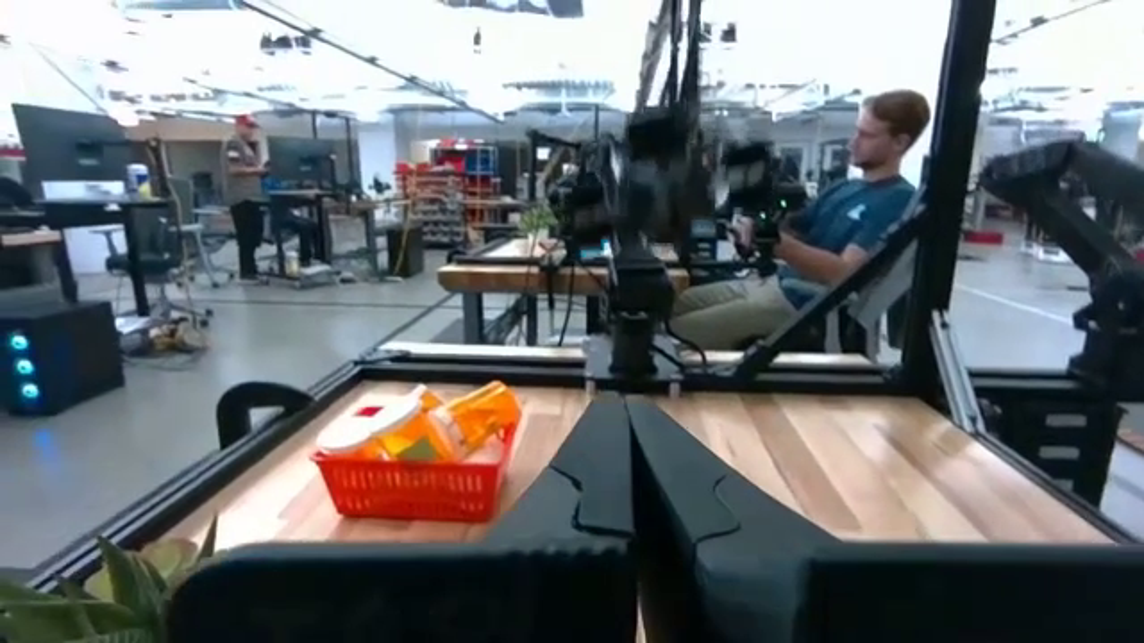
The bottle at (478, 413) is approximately 4.1cm in width.
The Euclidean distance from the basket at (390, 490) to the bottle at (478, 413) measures 9.1cm.
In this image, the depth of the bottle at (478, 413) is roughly 48.9cm.
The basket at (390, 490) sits 45.2cm from the camera.
